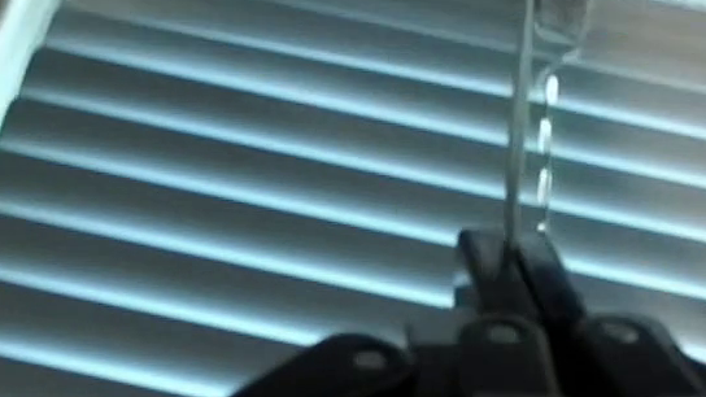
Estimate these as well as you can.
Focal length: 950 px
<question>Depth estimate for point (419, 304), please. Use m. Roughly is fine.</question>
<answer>0.29 metres</answer>
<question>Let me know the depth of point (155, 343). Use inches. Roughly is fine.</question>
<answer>11 inches</answer>
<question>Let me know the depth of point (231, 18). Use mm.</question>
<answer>341 millimetres</answer>
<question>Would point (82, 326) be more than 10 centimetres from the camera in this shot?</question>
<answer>yes</answer>
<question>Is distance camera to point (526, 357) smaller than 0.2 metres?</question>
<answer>yes</answer>
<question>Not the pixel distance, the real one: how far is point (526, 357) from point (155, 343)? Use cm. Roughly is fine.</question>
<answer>17 centimetres</answer>
